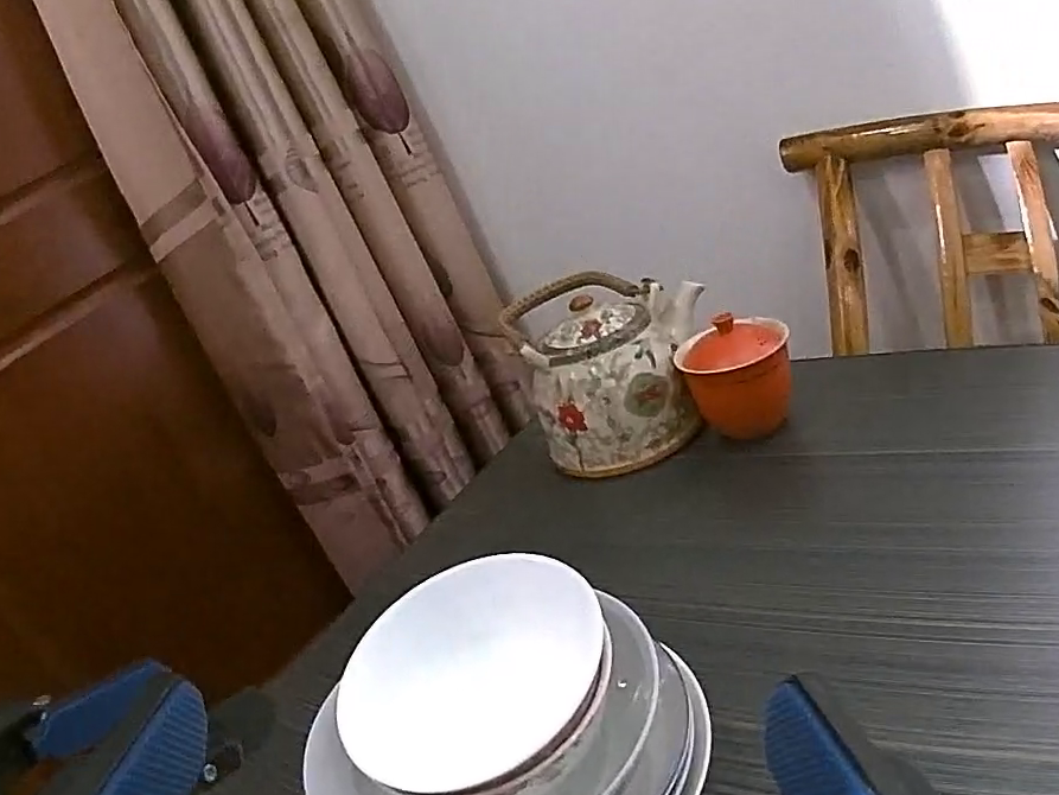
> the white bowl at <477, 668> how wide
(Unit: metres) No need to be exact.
0.11 m.
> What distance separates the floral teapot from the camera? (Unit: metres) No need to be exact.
0.53 m.
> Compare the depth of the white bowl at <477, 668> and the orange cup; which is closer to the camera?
The white bowl.
